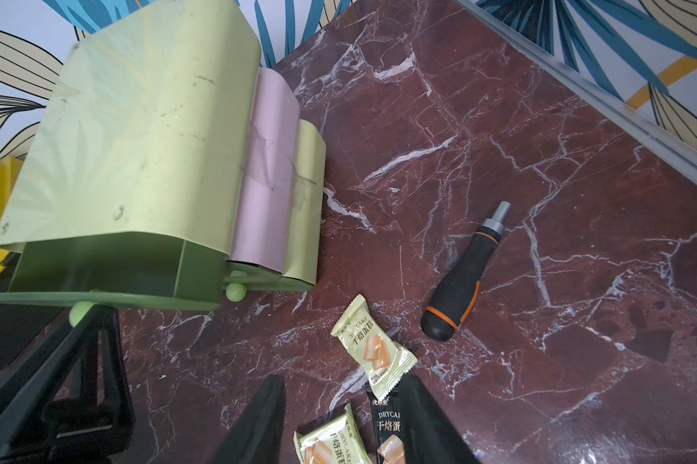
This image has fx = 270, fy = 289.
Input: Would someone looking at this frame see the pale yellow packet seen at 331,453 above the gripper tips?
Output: No.
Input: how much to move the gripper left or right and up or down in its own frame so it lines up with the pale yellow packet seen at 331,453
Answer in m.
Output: Move the gripper 0.009 m to the left and 0.216 m down.
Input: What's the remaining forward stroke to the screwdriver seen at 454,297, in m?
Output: 0.144 m.
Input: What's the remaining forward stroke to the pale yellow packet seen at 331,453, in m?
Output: 0.087 m.
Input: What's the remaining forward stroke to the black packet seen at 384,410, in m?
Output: 0.104 m.
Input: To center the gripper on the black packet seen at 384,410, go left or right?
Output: My answer: right.
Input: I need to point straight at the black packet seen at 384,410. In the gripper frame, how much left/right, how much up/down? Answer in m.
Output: The in-plane displacement from the gripper axis to the black packet seen at 384,410 amounts to 0.043 m to the right and 0.176 m down.
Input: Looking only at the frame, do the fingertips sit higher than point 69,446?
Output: Yes.
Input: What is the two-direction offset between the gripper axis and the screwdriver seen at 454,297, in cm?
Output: To line the gripper up with the screwdriver seen at 454,297 in its own frame, it should move 10.8 cm to the right and 7.7 cm down.
